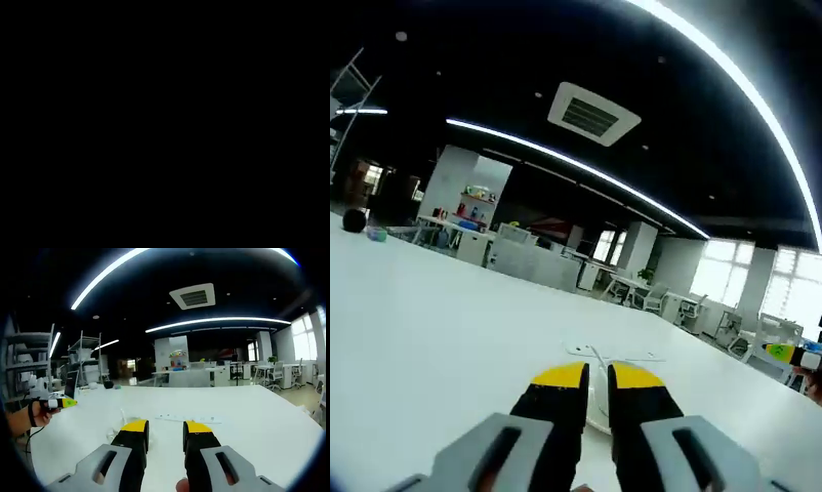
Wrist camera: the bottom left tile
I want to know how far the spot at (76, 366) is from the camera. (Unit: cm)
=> Approximately 231.1 centimetres.
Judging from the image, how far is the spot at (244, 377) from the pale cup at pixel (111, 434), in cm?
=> Approximately 567.8 centimetres.
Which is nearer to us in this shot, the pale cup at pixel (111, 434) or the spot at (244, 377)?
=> Looks like the pale cup at pixel (111, 434).
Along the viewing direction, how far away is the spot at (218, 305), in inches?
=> It's 93.9 inches away.
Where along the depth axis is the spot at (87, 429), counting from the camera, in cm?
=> Around 30.9 centimetres.
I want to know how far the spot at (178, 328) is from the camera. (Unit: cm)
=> Roughly 476.6 centimetres.
